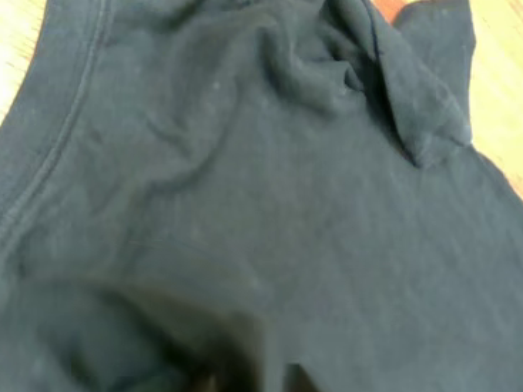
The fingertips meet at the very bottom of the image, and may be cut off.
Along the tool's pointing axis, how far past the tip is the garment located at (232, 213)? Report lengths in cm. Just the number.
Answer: 12.2
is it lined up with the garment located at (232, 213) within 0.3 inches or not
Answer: No.
